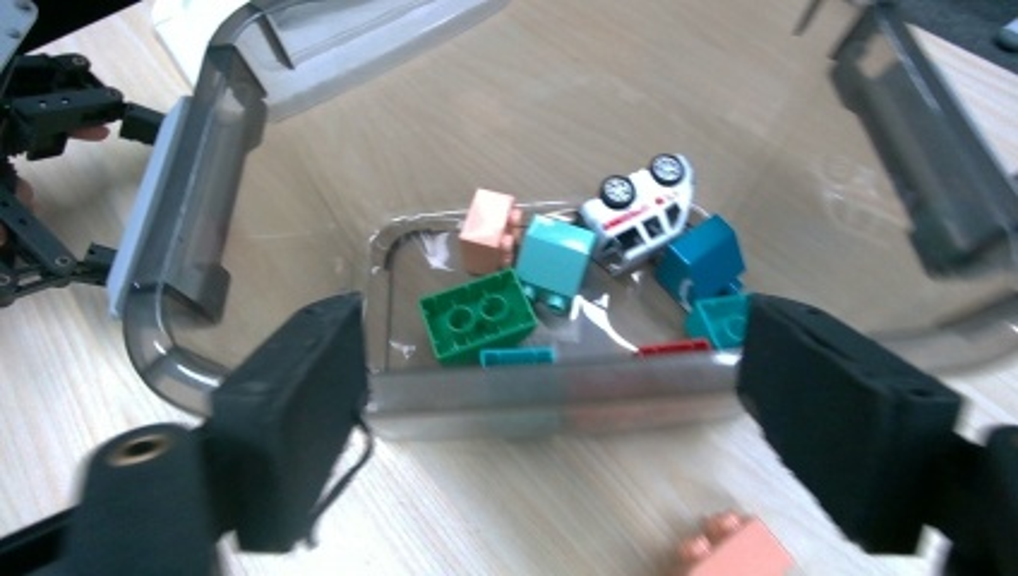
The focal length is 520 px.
To be placed on the green brick seen at (478, 315), does the toy car have to go down or up in the frame?
down

Could you check if the darker blue block seen at (699, 260) is to the left or right of the salmon block seen at (486, 229) in this image?
right

Which way must the toy car move to reach the green brick seen at (478, 315), left or right?
left

what move in the camera's directions, left/right, up/down and forward/back, gets the toy car seen at (639, 210) to where the pale teal block seen at (555, 260) is? Use millimeters. Positive means left and up and forward.
39, -23, 4

